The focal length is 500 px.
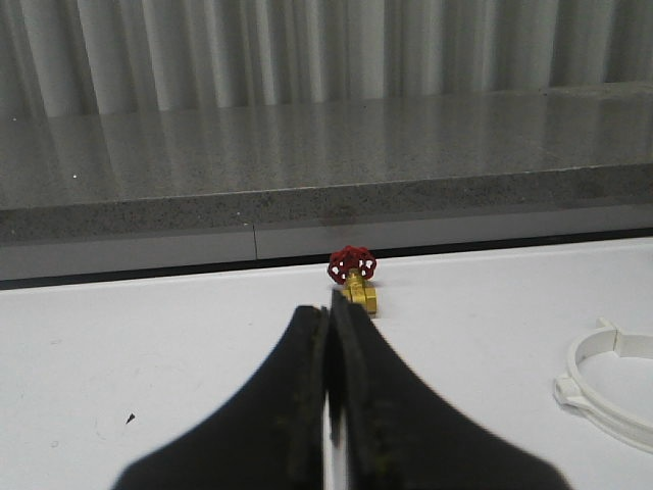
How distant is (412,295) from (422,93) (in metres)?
0.68

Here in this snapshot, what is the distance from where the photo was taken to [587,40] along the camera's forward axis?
107.6 cm

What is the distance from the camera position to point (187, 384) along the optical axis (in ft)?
1.34

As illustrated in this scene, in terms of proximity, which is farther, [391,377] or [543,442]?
[543,442]

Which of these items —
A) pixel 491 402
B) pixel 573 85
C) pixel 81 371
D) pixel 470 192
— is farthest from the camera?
pixel 573 85

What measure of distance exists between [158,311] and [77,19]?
78.7 cm

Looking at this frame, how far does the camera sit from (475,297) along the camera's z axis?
1.662 feet

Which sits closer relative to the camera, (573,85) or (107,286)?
(107,286)

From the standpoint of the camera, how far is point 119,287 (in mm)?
572

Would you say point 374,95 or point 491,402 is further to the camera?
point 374,95

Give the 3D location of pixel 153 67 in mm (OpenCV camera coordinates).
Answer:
(-353, -314, 1023)

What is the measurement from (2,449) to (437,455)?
0.41 m

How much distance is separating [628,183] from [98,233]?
0.61 metres

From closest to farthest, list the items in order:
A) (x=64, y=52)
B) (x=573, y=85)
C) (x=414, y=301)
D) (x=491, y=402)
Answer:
1. (x=491, y=402)
2. (x=414, y=301)
3. (x=64, y=52)
4. (x=573, y=85)

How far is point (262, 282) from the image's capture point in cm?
56.2

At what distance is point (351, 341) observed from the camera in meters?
0.10

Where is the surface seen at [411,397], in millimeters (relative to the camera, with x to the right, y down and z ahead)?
(13, 27, 79)

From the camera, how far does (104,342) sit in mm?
473

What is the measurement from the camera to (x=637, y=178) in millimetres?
583

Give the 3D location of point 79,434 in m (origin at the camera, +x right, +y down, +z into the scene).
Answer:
(-0.180, 0.154, 0.366)

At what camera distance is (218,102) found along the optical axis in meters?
1.06

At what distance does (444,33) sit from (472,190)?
1.963 ft

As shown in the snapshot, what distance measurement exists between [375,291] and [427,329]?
3.30 inches
